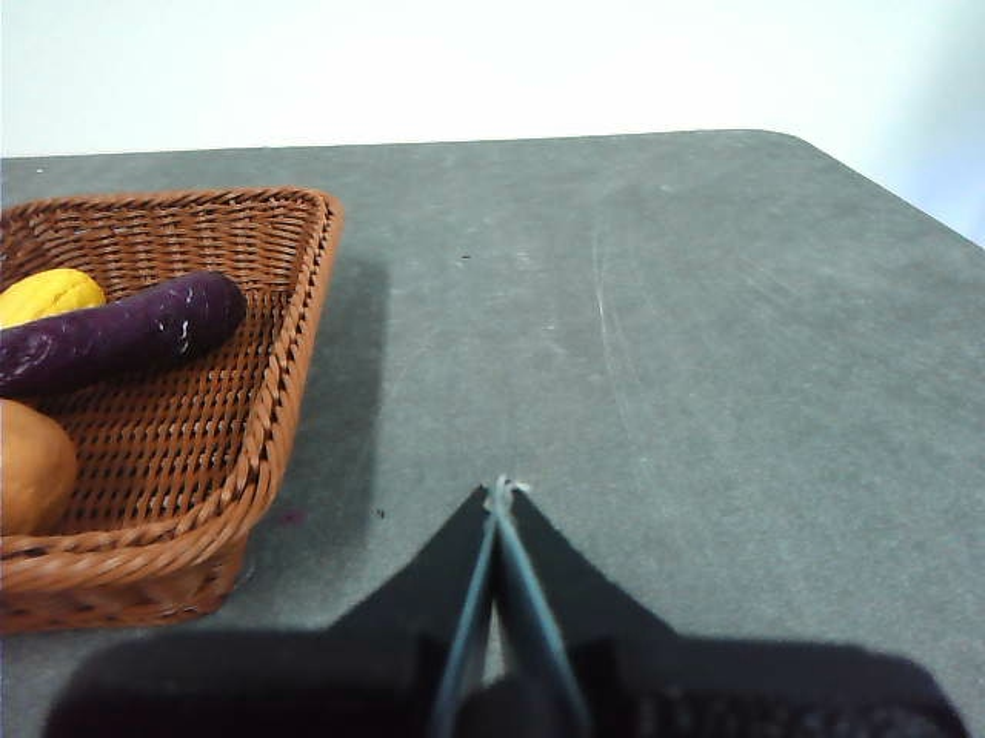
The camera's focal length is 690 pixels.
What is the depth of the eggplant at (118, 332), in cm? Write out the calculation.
Actual size ≈ 3.0 cm
Edges: (109, 303), (130, 371)
Size in the image = √((130 - 109)² + (371 - 303)²) = 71 px
Distance = focal length × actual size / size in the image = 690 × 3.0 / 71 = 29.2 cm
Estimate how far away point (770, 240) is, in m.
0.510
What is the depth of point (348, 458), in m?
0.316
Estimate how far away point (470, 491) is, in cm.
29.9
